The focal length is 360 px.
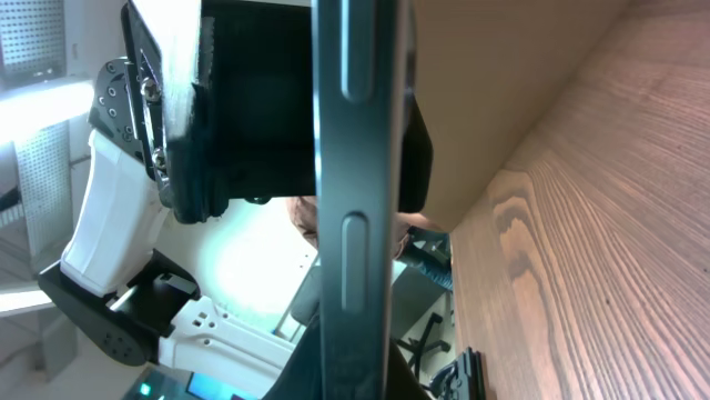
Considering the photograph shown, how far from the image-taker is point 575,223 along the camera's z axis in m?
0.442

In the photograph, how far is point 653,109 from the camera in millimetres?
409

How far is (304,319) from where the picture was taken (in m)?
3.009

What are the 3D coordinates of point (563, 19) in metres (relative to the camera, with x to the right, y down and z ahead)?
(0.362, -0.307, 0.609)

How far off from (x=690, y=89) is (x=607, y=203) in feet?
0.458

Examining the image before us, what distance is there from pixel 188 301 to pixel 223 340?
0.057 metres

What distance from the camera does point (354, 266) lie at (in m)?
0.059

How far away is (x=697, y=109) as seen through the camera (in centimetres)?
35.2

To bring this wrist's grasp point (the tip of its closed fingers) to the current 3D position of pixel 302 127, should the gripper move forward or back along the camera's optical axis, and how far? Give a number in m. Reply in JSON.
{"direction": "forward", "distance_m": 0.039}

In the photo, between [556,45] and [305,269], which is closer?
[556,45]

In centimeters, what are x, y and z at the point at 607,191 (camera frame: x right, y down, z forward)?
(29.7, -0.8, 41.4)

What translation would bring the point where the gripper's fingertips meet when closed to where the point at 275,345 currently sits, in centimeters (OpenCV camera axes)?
(-7.9, 11.8, 28.0)

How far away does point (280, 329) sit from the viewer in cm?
357.4

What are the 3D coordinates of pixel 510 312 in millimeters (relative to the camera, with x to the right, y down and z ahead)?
(213, 152, 478)

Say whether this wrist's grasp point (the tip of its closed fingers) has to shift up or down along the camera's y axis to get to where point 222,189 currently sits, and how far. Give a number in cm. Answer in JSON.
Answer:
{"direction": "up", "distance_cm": 3.8}

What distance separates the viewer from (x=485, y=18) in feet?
2.034

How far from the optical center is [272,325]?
3.619 m

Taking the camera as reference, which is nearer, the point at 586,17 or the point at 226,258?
the point at 586,17

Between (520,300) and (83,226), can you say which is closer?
(83,226)

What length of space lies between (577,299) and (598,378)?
0.288 ft

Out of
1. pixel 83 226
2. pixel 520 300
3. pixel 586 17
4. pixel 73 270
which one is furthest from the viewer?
pixel 586 17

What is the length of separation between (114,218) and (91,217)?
0.020m

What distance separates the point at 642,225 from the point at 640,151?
102mm

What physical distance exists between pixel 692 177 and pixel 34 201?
326.1 centimetres

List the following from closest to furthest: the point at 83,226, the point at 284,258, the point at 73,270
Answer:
the point at 83,226
the point at 73,270
the point at 284,258

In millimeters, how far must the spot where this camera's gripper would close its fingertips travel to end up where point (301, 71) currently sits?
87

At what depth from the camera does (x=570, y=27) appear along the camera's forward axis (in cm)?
61.5
